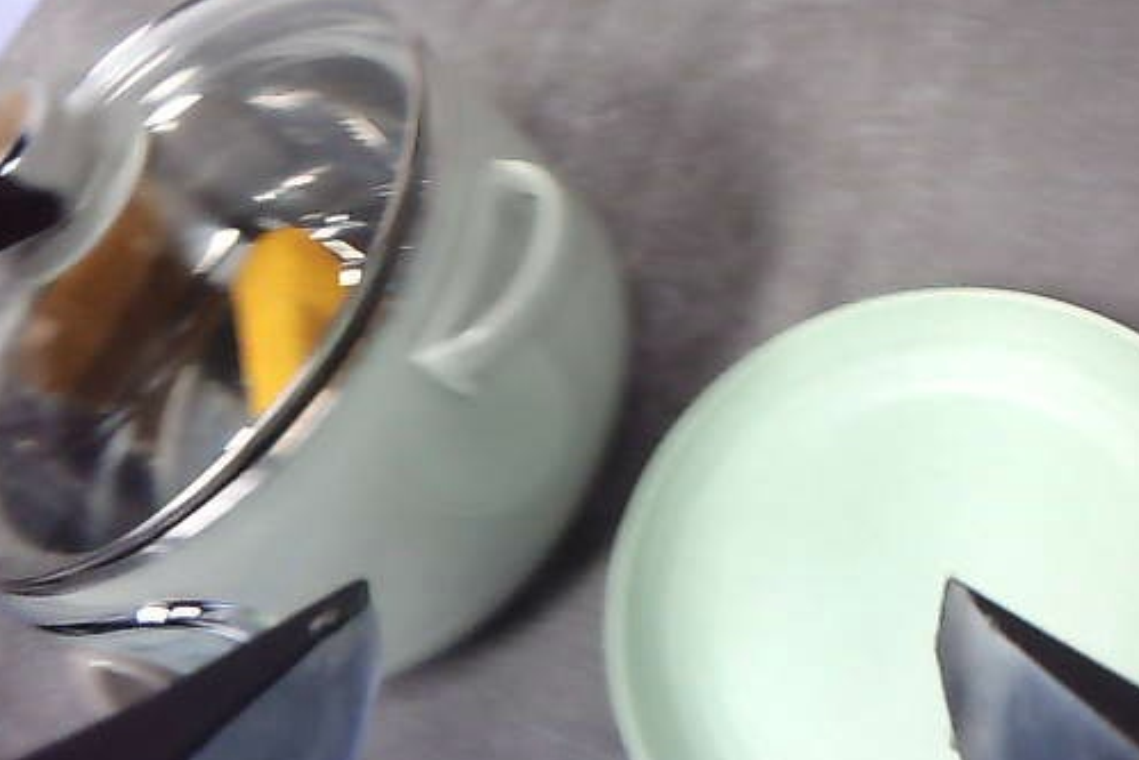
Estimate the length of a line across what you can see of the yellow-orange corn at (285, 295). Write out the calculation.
True span: about 5.9 cm
Edge pixels: (240, 361), (320, 244)
Apparent span = sqrt((320 - 240)^2 + (361 - 244)^2) = 142 px
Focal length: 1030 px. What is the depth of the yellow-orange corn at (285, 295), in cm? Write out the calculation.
Depth = focal length * true span / apparent span = 1030 * 5.9 / 142 = 42.8 cm
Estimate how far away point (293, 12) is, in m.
0.382
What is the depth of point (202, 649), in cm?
31.8
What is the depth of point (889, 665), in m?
0.314
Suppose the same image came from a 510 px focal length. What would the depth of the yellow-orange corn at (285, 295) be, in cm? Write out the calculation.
Depth = focal length * true span / apparent span = 510 * 5.9 / 142 = 21.2 cm
